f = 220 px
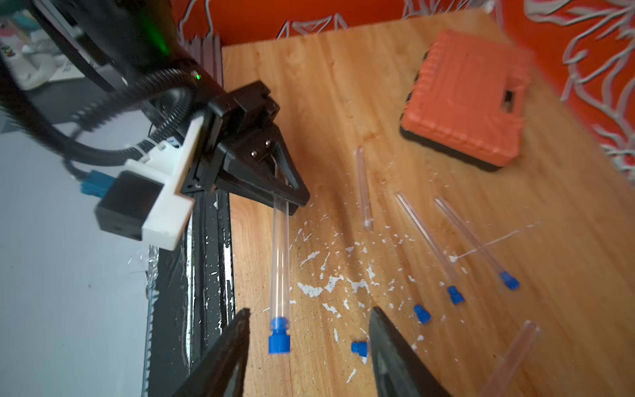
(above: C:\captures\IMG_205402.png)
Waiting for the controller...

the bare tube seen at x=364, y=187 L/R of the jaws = Right
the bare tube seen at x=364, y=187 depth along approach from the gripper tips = 11.9 in
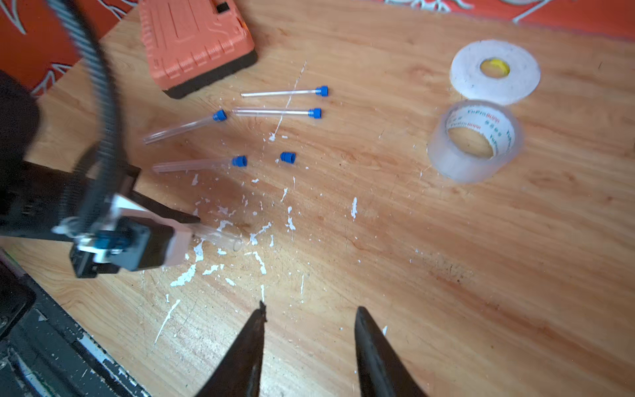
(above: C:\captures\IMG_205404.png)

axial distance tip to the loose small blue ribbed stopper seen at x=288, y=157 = 10.2 in
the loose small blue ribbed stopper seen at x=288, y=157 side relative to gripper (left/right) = Left
